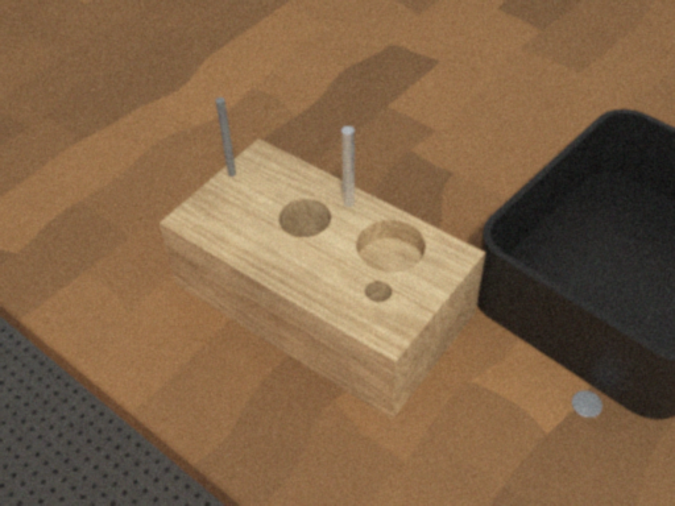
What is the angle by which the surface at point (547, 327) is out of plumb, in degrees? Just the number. 0
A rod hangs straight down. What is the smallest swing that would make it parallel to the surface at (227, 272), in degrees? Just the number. 1
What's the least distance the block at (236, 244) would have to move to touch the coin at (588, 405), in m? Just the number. 0.091
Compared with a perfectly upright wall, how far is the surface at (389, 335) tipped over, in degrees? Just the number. 90
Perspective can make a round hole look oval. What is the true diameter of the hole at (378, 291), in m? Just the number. 0.018
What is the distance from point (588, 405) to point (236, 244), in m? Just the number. 0.265
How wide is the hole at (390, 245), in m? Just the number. 0.048
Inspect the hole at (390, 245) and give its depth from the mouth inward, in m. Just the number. 0.020
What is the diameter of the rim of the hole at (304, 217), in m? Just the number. 0.038
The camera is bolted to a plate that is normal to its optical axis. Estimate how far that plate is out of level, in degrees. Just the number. 41
